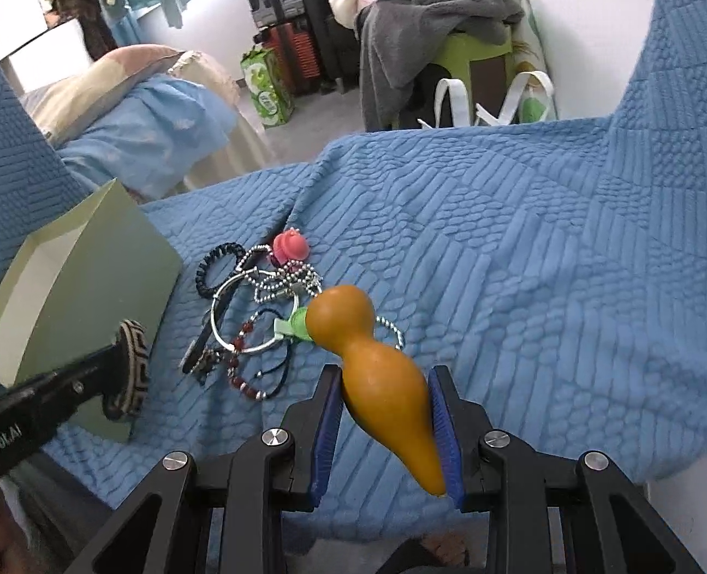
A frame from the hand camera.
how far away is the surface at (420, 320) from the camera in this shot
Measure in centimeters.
20.1 cm
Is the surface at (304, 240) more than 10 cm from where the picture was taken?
Yes
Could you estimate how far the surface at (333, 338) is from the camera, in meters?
0.121 m
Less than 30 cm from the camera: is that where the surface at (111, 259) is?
Yes
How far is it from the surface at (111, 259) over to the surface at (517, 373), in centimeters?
28.5 cm
